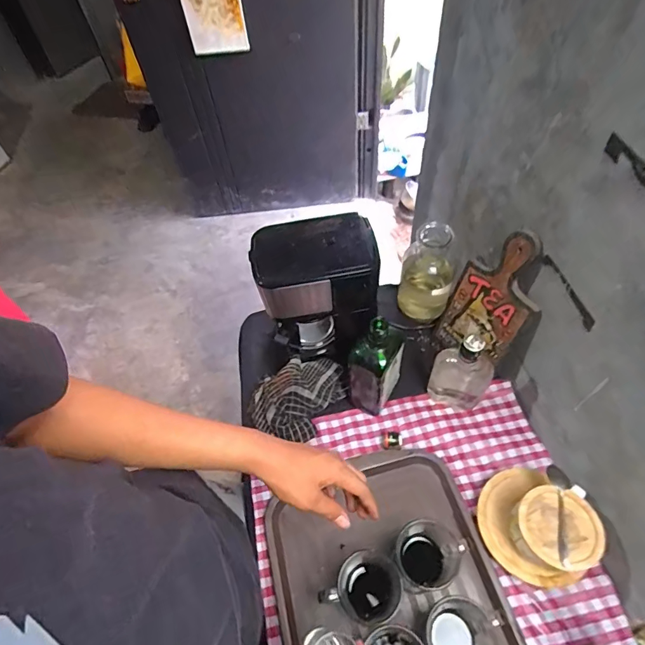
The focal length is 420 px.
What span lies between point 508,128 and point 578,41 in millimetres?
166

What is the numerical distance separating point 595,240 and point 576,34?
0.775ft

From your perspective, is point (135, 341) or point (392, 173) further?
point (392, 173)

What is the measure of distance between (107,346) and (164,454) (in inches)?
62.85

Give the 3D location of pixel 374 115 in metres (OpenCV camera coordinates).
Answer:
(0.257, -1.029, 2.083)

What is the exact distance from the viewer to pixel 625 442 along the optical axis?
51.3 cm

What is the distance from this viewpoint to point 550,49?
53.0 centimetres

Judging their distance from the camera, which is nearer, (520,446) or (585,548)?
(585,548)

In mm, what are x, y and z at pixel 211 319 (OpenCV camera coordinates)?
(-513, -16, 1931)

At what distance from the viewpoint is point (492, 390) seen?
30.63 inches

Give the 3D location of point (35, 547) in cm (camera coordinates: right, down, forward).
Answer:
(-12.7, 9.9, 18.5)

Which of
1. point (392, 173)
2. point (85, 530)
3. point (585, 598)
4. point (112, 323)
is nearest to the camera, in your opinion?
point (85, 530)

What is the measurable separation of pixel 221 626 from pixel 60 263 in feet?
7.365

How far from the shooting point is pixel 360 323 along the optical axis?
0.744 meters

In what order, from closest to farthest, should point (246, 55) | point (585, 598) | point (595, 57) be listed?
point (595, 57) < point (585, 598) < point (246, 55)

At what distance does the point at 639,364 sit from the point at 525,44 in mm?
453

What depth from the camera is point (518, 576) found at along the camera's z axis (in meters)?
0.584

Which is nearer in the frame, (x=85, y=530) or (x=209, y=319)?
(x=85, y=530)

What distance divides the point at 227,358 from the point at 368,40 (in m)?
1.512

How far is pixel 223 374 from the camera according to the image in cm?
167.5

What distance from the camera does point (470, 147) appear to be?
78.9cm

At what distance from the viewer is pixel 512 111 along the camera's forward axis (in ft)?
2.071

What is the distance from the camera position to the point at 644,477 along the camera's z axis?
19.42 inches
